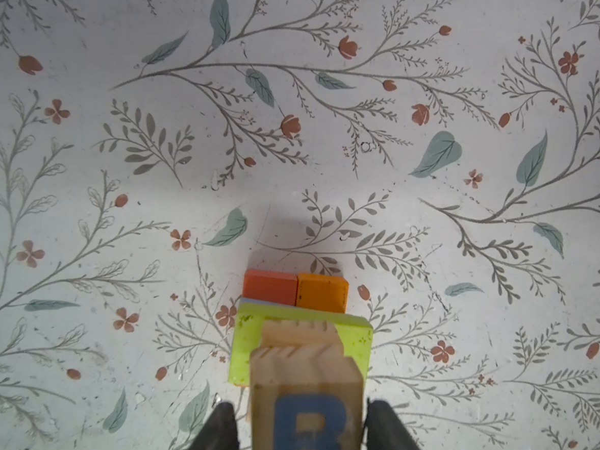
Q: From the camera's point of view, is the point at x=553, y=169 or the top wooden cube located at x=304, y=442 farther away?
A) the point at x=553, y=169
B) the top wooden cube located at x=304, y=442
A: A
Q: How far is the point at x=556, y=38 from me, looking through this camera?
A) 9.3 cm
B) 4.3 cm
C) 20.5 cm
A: C
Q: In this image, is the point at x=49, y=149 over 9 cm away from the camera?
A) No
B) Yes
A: B
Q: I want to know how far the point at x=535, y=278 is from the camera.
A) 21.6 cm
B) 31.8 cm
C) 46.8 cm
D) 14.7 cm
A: A
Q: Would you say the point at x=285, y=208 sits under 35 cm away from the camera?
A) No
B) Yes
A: B
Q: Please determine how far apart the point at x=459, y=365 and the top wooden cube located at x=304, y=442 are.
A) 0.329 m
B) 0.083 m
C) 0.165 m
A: C
